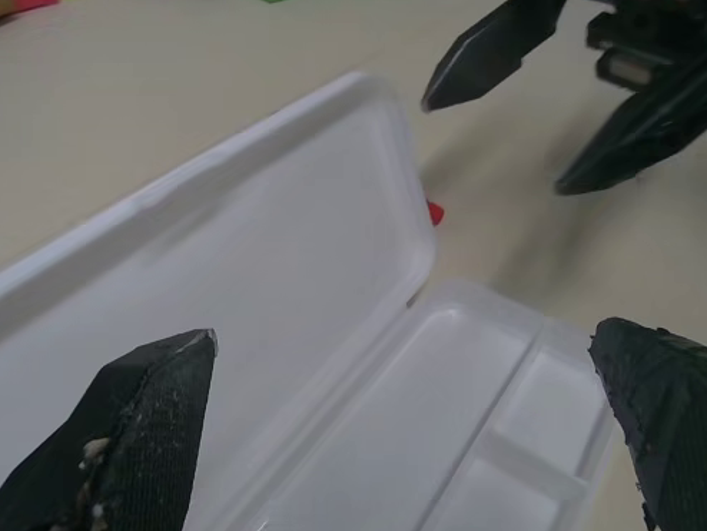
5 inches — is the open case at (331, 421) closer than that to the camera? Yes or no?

no

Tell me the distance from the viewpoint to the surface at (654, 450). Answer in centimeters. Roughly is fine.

It's roughly 8 centimeters from the lens.

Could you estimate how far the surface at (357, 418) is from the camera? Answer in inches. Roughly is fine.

It's 8 inches away.

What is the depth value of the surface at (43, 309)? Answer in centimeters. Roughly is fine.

I'd say 13 centimeters.

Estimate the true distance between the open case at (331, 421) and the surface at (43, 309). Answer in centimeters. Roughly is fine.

approx 11 centimeters

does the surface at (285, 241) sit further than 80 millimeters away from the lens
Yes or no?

yes

